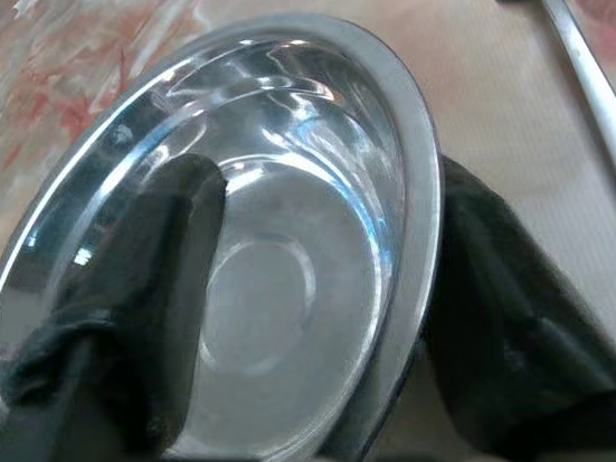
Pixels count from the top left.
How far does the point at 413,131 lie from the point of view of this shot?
0.081 meters

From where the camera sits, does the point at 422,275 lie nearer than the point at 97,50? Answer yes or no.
yes

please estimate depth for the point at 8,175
0.304 meters

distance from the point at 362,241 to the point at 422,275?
0.061 meters

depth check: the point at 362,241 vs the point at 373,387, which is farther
the point at 362,241

